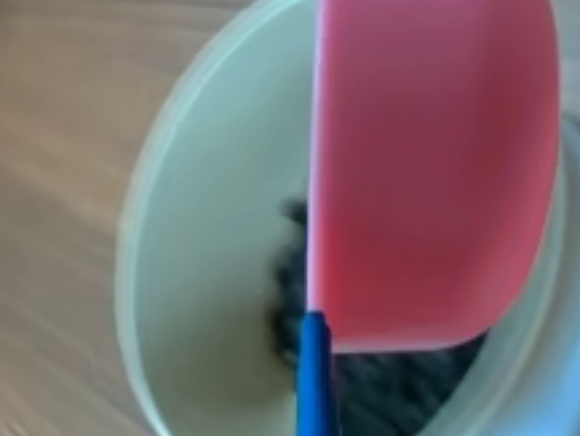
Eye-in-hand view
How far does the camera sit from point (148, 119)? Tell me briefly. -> That's 512 mm.
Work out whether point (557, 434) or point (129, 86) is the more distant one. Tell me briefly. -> Point (129, 86), by depth.
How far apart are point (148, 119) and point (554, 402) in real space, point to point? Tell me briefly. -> It comes to 312 mm.
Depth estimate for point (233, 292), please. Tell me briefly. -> It's about 338 mm away.
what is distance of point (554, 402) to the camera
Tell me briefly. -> Close to 277 mm.
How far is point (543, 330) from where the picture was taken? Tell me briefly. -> Close to 269 mm.
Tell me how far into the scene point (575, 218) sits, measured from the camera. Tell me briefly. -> It's about 277 mm away.
